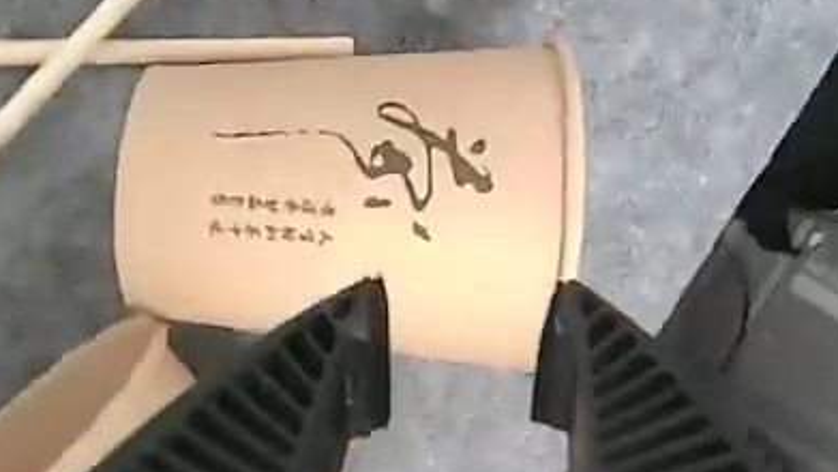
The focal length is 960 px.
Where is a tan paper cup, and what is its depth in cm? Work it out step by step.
Position in the image: (275, 183)
Endpoints: (116, 184), (581, 208)
Apparent span = √((581 - 116)² + (208 - 184)²) = 466 px
Real span ≈ 9.0 cm
Distance = focal length × real span / apparent span = 960 × 9.0 / 466 = 18.5 cm
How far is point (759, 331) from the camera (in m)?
1.03
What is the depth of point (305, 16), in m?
0.24
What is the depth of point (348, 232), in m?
0.18
